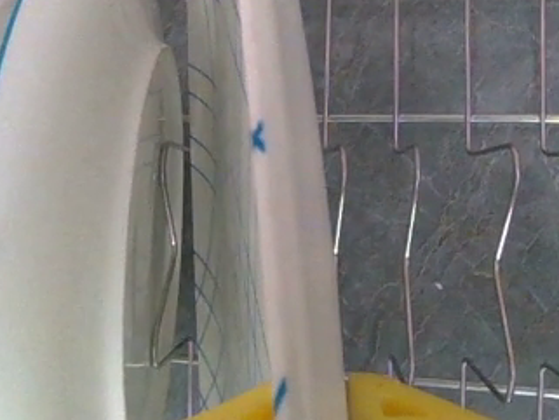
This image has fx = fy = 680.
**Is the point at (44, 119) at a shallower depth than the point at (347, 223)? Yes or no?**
Yes

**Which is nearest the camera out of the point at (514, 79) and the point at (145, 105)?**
The point at (145, 105) is the nearer one.

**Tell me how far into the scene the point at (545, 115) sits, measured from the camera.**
Roughly 28.6 centimetres from the viewpoint.

